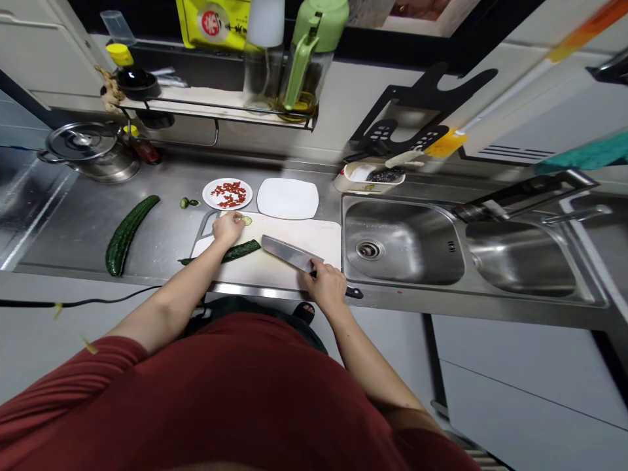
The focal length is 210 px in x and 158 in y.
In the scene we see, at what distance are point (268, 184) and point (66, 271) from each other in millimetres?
611

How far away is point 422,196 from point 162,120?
81.2 centimetres

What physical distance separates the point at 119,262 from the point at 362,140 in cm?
70.8

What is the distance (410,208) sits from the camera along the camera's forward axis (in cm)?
84.9

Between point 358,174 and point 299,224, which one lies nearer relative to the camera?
point 299,224

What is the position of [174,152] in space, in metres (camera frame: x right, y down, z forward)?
(-0.458, -0.367, 0.589)

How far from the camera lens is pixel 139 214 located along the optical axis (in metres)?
0.460

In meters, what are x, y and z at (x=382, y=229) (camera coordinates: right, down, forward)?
(0.255, -0.032, 0.916)

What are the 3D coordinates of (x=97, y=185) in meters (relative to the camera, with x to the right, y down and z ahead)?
(-0.643, -0.199, 0.477)

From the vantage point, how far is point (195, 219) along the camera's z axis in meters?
0.525

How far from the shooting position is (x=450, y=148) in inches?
23.46

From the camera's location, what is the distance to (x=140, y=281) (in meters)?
0.434

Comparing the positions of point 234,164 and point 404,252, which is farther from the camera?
point 404,252

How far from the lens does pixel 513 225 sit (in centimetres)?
92.7

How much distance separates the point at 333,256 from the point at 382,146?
370 mm

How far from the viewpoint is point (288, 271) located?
0.537 m

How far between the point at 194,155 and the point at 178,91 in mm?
298

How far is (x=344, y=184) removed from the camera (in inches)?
26.60

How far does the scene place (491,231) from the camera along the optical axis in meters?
0.982

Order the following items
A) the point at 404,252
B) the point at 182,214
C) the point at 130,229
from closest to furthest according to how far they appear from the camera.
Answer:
the point at 130,229 < the point at 182,214 < the point at 404,252

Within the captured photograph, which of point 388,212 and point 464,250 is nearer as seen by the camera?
point 464,250

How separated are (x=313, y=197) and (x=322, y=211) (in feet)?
0.203

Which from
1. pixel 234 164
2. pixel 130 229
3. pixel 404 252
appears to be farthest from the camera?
pixel 404 252
